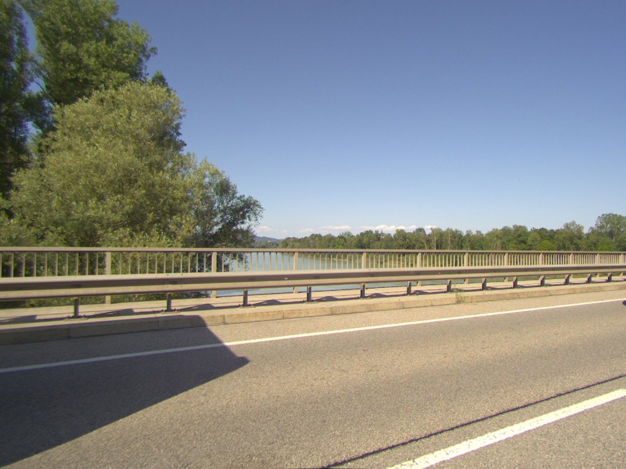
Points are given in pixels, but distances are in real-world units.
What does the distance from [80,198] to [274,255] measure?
4.73 metres

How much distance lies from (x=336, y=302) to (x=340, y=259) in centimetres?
220

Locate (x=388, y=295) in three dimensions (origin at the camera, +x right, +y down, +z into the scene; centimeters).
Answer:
(166, 128, 835)

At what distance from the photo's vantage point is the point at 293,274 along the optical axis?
7.40 metres

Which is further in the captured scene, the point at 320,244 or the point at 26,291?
the point at 320,244

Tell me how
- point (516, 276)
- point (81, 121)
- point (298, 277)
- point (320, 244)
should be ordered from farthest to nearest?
point (516, 276)
point (81, 121)
point (320, 244)
point (298, 277)

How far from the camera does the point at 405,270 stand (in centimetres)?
868

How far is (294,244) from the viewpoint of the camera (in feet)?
29.3

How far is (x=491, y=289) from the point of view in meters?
9.70

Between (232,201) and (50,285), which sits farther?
(232,201)

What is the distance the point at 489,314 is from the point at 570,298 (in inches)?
149

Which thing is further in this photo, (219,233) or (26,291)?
(219,233)

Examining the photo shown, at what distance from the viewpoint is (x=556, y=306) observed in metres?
8.44

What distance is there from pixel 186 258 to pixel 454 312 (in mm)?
5776

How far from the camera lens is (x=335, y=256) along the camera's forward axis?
9.47 meters

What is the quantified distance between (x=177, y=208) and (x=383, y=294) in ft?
18.5

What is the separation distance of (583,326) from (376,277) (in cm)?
383

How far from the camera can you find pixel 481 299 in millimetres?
8913

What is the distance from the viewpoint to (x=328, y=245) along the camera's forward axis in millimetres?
9328

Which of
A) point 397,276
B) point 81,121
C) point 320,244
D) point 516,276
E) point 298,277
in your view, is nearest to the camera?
point 298,277

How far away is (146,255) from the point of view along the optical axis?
7.64 m

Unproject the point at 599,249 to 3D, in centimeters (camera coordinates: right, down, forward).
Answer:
(1177, 61, 1532)

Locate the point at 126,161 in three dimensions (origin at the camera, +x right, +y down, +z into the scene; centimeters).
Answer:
(-430, -162, 909)
